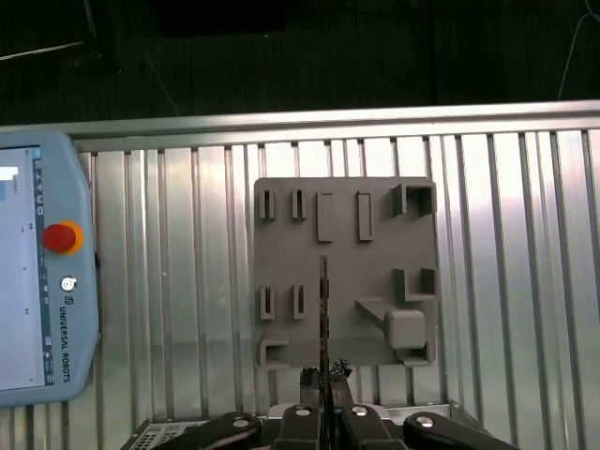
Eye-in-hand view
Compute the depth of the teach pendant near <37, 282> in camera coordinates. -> About 39.8 cm
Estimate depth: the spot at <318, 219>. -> About 42.1 cm
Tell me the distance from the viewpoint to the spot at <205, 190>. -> About 43.7 cm
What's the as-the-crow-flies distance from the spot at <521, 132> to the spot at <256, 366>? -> About 42.4 cm
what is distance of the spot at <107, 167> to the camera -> About 43.5 cm
